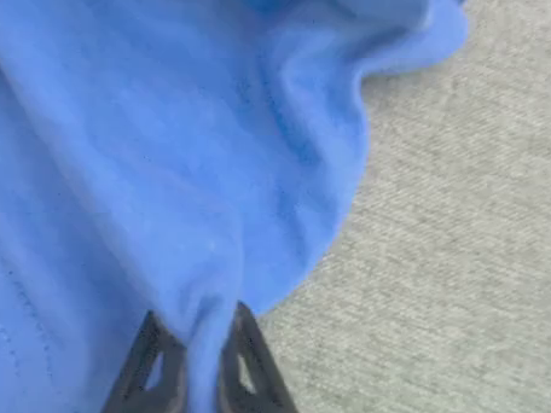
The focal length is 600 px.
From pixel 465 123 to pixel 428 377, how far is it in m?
0.054

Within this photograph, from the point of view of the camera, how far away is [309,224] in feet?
0.386

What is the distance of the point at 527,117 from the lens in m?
0.139

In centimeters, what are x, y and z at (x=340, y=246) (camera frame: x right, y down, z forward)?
(1.3, 0.9, 12.7)

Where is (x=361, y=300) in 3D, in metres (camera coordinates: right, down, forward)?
(0.017, 0.020, 0.125)

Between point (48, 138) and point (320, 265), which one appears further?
point (320, 265)

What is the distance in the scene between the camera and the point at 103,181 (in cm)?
10.1

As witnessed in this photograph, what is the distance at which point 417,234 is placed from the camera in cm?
13.0

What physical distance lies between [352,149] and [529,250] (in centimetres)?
4.4

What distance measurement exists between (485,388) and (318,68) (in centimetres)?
7.3

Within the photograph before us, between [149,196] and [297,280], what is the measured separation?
3.4 cm

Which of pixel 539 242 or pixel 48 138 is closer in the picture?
pixel 48 138

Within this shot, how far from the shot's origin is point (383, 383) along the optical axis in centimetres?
12.2

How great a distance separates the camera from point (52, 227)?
113 millimetres

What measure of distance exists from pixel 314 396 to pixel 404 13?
74 millimetres

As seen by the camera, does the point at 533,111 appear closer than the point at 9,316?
No

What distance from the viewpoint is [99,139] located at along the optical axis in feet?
0.351

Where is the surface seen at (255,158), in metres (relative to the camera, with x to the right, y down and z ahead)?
(-0.004, -0.009, 0.122)

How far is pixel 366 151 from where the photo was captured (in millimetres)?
123

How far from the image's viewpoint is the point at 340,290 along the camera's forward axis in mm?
124

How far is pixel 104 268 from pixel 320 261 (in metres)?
0.044
